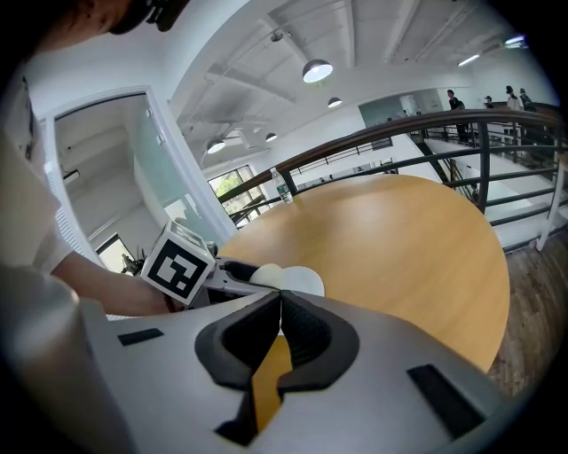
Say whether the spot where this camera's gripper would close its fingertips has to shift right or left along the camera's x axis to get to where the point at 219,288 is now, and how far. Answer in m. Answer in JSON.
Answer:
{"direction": "left", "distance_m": 0.074}

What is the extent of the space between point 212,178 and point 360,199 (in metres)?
5.40

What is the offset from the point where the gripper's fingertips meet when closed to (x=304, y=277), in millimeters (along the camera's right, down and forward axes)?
(53, 67, 171)

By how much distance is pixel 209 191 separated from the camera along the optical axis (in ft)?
3.89

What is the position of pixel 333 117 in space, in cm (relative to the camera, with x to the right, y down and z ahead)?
(220.3, -463.7, 484.3)

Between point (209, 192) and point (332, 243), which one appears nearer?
point (332, 243)

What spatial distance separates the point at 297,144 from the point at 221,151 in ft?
11.76

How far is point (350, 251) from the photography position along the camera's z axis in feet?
0.93

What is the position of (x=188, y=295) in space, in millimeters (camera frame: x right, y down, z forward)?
(-111, 86, 125)

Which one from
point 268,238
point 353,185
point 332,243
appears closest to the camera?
point 332,243

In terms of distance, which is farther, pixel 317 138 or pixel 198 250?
pixel 317 138

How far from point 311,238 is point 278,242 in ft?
0.41

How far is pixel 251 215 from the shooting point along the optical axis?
5131 millimetres

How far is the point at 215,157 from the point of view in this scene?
425.8 cm

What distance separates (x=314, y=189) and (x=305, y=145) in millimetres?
6161

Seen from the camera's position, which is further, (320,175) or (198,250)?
(320,175)

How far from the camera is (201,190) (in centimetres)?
112.5

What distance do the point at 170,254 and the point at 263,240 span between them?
0.42 metres

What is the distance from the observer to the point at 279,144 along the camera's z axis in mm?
6241

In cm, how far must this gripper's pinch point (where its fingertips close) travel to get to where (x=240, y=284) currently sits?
9.4

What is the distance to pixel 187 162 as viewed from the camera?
3.361 feet

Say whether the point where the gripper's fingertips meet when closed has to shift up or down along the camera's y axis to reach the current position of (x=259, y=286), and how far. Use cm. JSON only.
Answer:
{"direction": "down", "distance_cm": 4.4}

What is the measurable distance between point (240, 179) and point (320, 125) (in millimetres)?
4440

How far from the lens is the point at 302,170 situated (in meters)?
5.83

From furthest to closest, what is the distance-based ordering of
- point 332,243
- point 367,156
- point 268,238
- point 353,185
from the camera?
1. point 367,156
2. point 353,185
3. point 268,238
4. point 332,243

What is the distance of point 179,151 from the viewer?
96.5cm

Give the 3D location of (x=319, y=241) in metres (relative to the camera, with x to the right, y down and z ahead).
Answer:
(0.102, 0.055, 0.366)
